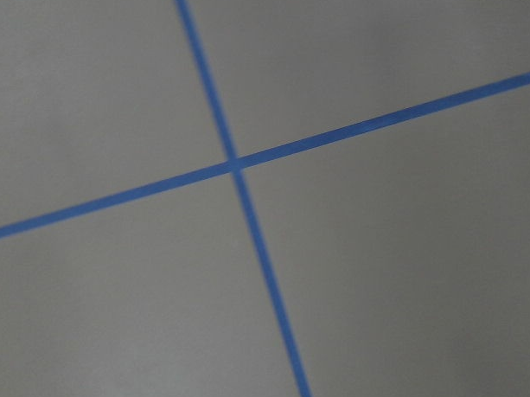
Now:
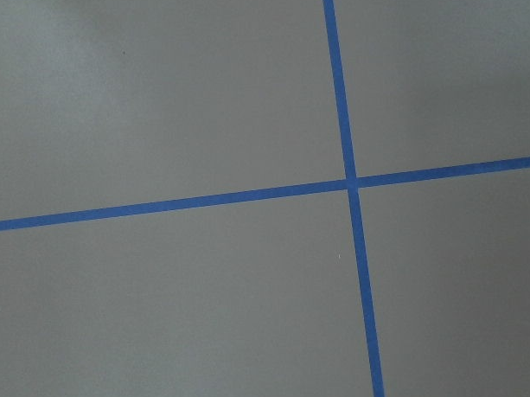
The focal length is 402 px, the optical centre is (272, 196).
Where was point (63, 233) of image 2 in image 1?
out of view
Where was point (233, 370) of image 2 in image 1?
[184, 345]
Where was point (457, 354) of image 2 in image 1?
[410, 312]
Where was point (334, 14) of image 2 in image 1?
out of view
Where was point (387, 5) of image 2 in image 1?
out of view
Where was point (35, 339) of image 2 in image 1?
out of view
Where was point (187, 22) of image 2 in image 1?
out of view
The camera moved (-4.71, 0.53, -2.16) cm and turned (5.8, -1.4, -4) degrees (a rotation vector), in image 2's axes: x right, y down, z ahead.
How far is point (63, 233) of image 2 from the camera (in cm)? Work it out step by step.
Same point in image 1: out of view, so can't triangulate
Depth by eye ≈ 40.6 cm
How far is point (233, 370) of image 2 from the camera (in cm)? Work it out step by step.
Same point in image 1: (184, 345)
Lens distortion: small
Without the rotation = (184, 345) rotated by (-5.8, 1.4, 4) degrees = (179, 386)
Parallax in x = 179 - 233 = -54 px
Pixels from centre = 179 - 272 = -93 px
Depth = (focal length · move right - pixels from centre · move ahead) / parallax = (402 · (-4.71) - (-93) · (-2.16)) / (-54) = (-1893.42 - 200.88) / (-54) = -2094.3 / (-54) = 38.8 cm
